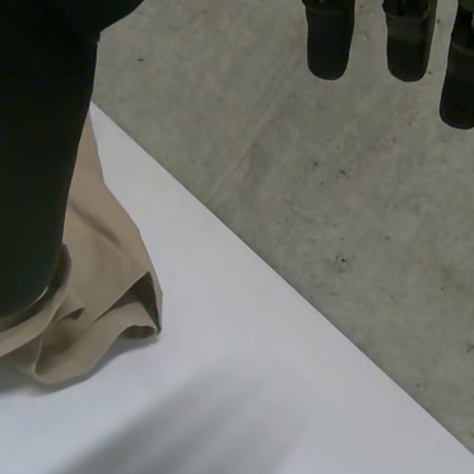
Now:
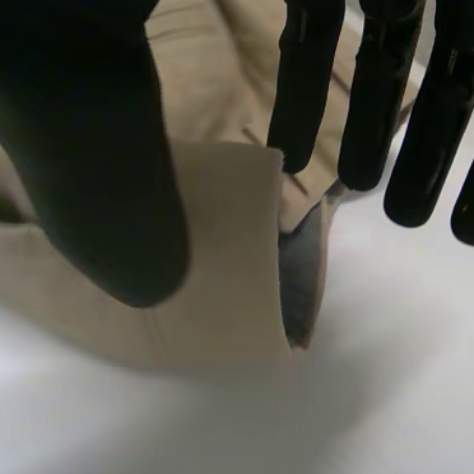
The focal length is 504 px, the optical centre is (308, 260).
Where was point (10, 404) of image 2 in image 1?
out of view
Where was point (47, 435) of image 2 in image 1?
out of view
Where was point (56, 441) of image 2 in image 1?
out of view
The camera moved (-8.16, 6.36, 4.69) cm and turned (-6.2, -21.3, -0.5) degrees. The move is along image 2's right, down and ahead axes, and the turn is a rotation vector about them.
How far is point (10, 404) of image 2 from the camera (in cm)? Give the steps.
In image 1: out of view, so can't triangulate
Estimated depth ≈ 14.1 cm
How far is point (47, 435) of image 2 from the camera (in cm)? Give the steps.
In image 1: out of view, so can't triangulate
Estimated depth ≈ 14.0 cm
